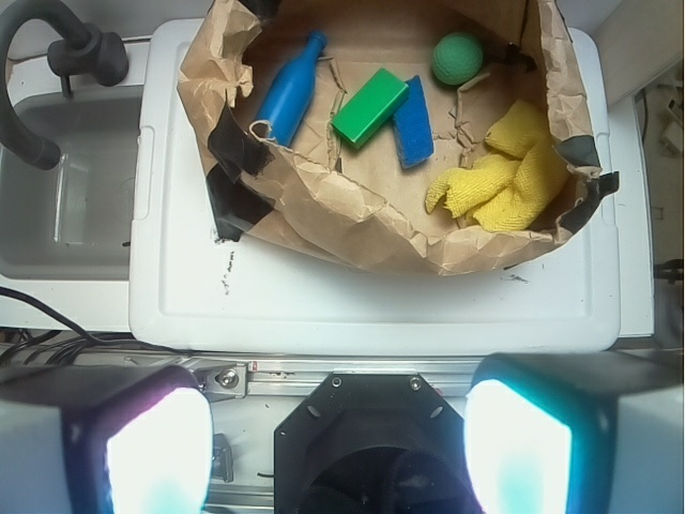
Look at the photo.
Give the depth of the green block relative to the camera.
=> 0.284 meters
